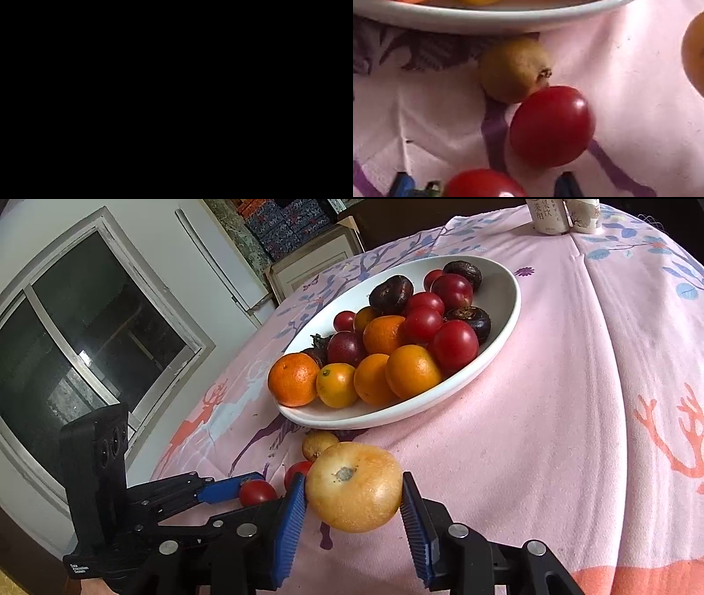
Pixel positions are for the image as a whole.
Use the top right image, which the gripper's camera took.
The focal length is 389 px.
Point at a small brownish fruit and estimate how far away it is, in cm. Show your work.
Pixel: (512, 69)
Opposite edges: (483, 88), (544, 49)
Apparent size = √((544 − 483)² + (88 − 49)²) = 72 px
Real size ≈ 2.9 cm
Distance from the camera = focal length × real size / apparent size = 389 × 2.9 / 72 = 15.7 cm
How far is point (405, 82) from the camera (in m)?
0.159
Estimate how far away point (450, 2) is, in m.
0.171
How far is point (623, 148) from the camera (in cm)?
15.4
